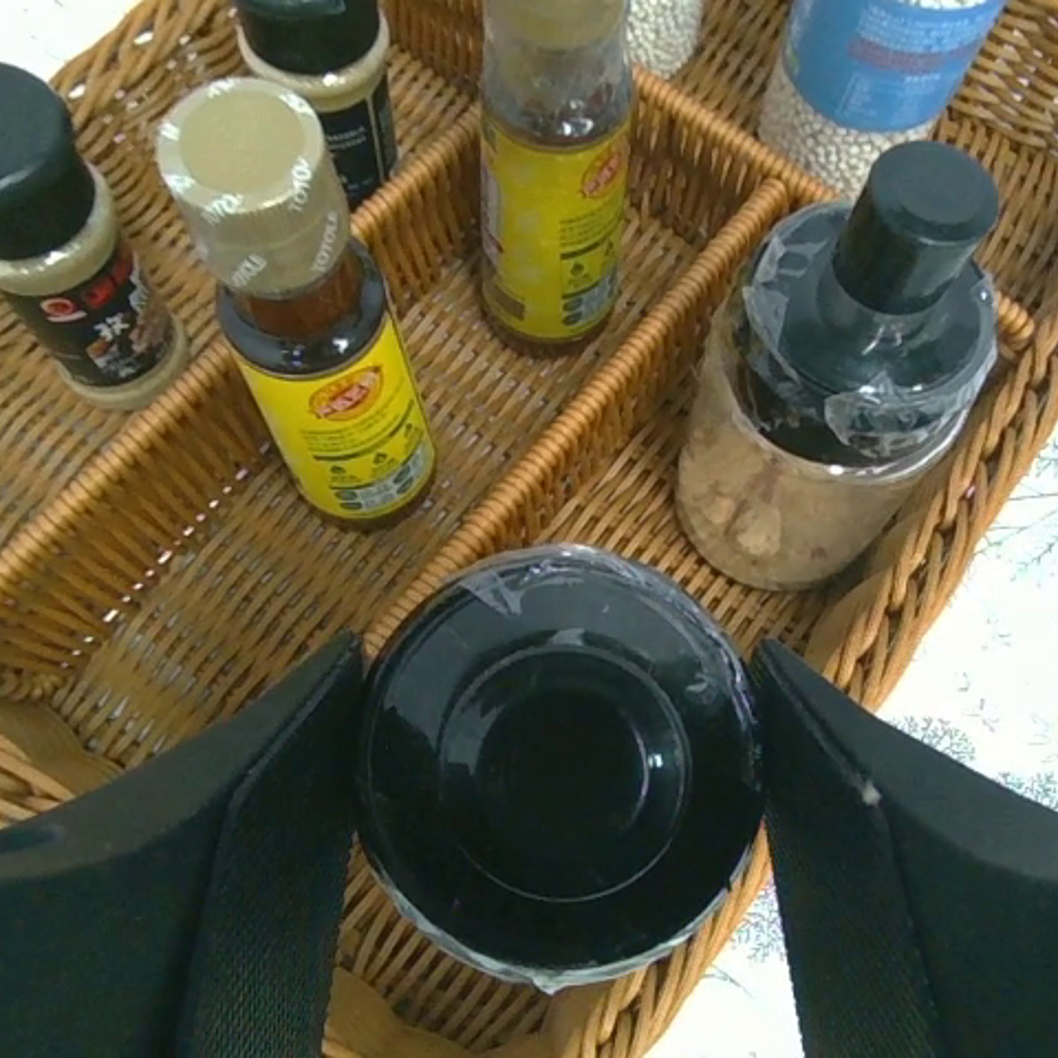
Question: how wide would u say the slim yellow brown-capped bottle at (305, 314) is
Give it in mm. Roughly is fine. Just the number.
Answer: 35

Question: Let me know the depth of the slim yellow brown-capped bottle at (305, 314). Give it in mm. Roughly is fine. Just the number.
Answer: 189

